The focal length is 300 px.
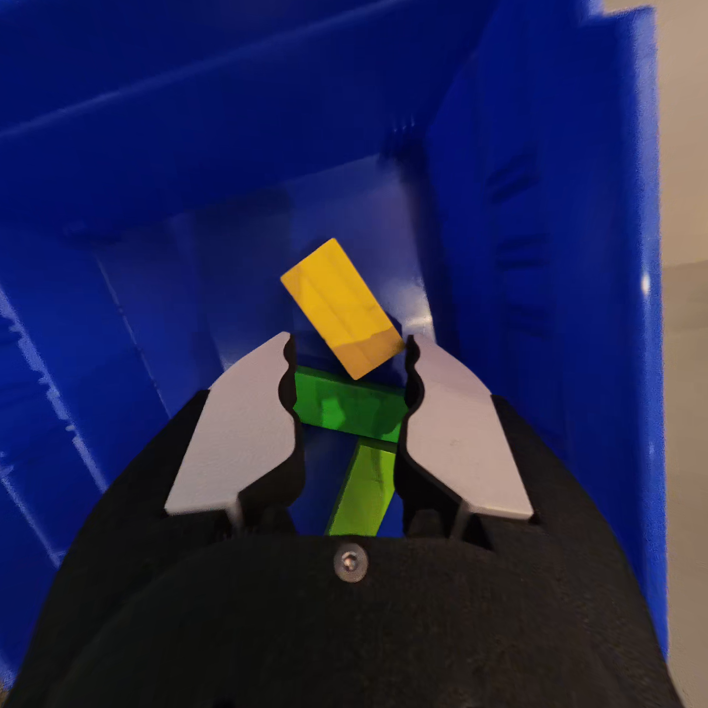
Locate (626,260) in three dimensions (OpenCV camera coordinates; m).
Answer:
(0.060, -0.021, 0.066)

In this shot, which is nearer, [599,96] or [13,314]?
[599,96]

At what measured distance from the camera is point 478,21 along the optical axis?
0.273ft

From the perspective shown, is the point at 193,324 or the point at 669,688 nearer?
the point at 669,688

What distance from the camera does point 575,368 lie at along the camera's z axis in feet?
0.294

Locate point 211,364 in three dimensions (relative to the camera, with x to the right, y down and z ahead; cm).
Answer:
(-8.5, 0.6, 17.7)

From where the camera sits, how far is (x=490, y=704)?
3.7 cm

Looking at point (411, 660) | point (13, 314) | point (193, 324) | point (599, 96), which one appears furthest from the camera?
point (193, 324)

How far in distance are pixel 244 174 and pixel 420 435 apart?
0.441 feet

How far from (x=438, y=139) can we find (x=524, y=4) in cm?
5.7

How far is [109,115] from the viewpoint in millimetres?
85

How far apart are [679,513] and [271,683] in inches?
11.28

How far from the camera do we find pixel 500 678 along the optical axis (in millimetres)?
38

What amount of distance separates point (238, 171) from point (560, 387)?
0.504ft

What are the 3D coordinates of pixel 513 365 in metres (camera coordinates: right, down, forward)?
(0.065, 0.005, 0.122)

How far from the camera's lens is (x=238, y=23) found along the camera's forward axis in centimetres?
6.9

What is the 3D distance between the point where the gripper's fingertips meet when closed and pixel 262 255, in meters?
0.069

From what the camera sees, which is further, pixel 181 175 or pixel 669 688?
pixel 181 175

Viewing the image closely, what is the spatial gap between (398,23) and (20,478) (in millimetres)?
197

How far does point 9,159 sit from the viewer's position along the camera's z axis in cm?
9.0

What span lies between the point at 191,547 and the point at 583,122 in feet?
0.392

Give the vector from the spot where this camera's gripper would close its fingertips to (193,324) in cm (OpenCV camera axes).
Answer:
(-9.2, -0.9, 2.7)

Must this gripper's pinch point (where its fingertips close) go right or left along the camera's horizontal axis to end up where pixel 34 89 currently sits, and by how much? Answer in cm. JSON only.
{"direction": "left", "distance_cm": 7.7}

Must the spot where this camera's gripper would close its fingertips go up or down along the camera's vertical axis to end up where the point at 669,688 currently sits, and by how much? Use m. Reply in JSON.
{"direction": "down", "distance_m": 0.054}

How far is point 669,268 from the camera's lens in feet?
0.525

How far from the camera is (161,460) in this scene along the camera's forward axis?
7.0cm

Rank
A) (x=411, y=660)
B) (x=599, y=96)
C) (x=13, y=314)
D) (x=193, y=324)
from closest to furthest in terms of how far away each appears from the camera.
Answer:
1. (x=411, y=660)
2. (x=599, y=96)
3. (x=13, y=314)
4. (x=193, y=324)
